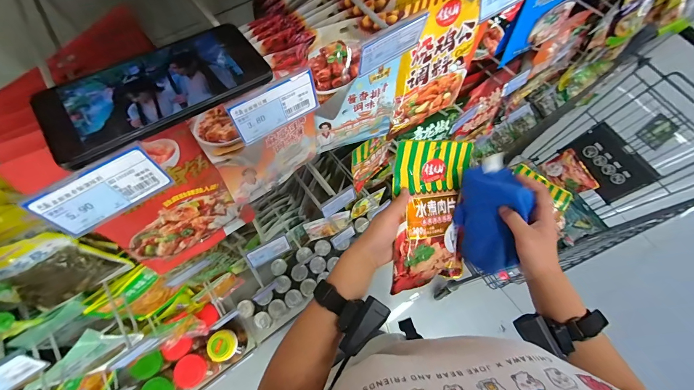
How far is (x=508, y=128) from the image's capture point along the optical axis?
5.060ft

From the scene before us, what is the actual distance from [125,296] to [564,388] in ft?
2.560

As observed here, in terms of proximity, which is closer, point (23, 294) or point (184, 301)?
point (23, 294)

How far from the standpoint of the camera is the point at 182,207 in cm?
37.1

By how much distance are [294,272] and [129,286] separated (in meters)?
0.577

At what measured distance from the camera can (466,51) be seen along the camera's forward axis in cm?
48.2

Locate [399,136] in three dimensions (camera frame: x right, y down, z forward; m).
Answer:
(0.141, -0.155, 0.782)

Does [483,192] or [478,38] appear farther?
[478,38]

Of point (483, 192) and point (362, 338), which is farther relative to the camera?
point (483, 192)

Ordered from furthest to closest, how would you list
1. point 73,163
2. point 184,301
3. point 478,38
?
point 184,301
point 478,38
point 73,163

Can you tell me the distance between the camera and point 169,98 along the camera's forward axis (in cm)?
22.7

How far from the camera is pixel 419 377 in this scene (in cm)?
24.6

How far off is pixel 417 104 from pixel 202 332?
104.0 cm

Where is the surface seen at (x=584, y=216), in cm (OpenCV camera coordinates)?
(85.7, 7.7, 105.9)

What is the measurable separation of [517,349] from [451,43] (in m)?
0.417

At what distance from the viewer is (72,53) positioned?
30.9 cm

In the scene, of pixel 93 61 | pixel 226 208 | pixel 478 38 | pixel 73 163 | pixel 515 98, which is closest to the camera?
pixel 73 163

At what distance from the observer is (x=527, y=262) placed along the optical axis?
40.1cm

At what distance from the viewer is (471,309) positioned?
1.083m

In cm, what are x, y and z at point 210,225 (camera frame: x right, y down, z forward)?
(-19.4, 4.3, 41.7)

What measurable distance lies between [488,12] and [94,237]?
70.0 cm

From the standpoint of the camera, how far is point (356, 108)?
0.433 m

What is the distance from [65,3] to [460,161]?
614 mm
